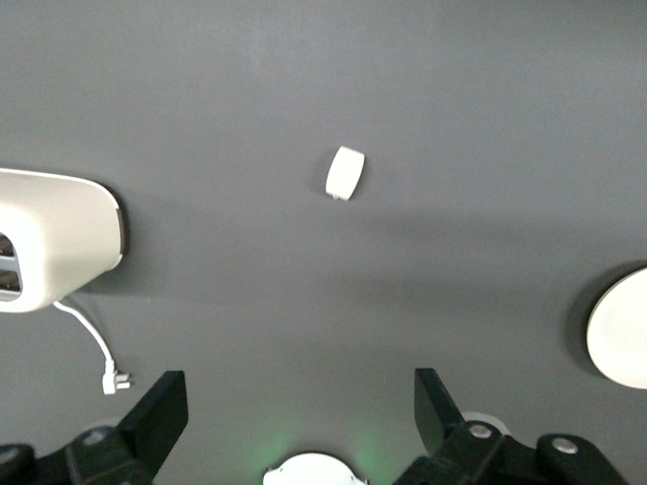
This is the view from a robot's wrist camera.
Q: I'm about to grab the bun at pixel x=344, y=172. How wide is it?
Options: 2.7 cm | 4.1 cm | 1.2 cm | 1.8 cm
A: 4.1 cm
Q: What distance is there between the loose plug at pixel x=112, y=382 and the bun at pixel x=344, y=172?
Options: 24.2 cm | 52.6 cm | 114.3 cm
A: 52.6 cm
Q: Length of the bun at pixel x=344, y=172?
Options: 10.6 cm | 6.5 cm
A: 6.5 cm
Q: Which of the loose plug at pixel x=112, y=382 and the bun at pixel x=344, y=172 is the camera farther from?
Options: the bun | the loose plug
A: the loose plug
